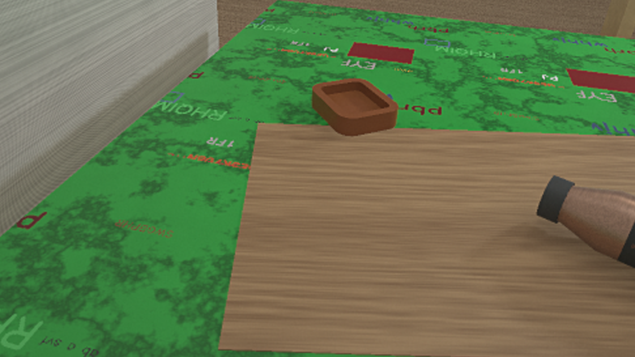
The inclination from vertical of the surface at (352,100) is 90°.
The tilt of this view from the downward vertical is 55°.
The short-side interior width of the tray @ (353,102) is 5 cm.
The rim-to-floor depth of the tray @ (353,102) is 1 cm.
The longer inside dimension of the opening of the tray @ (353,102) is 6 cm.
